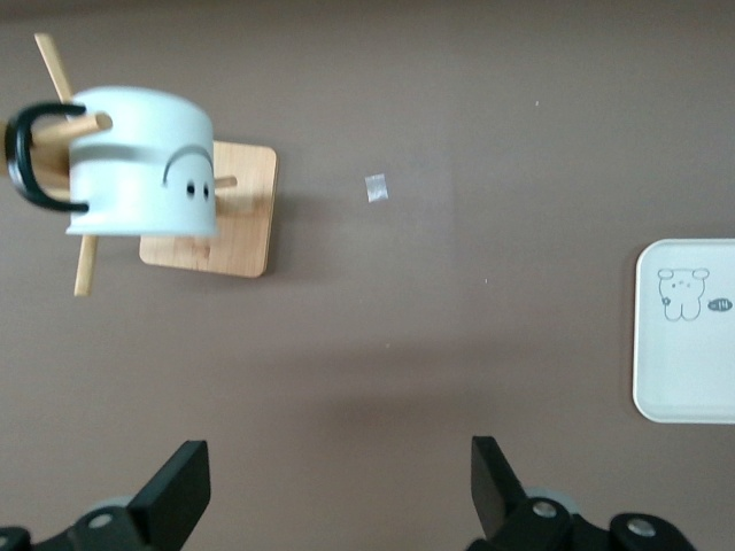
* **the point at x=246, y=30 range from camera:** 542 millimetres.
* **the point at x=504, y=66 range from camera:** 528 millimetres.
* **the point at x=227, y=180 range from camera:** 393 millimetres.
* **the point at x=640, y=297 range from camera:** 530 millimetres.
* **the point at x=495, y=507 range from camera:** 121 millimetres.
